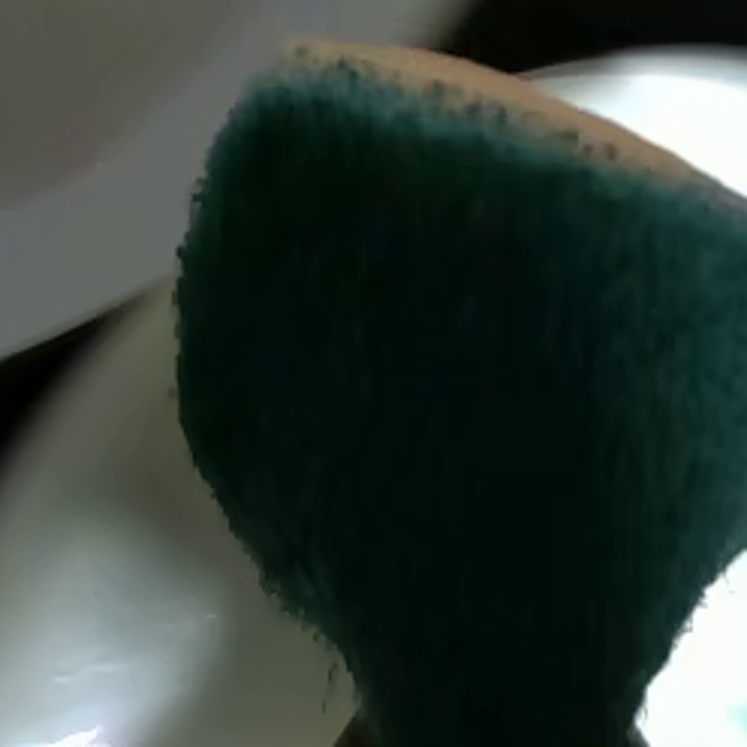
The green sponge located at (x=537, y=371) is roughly 4.9 centimeters across.
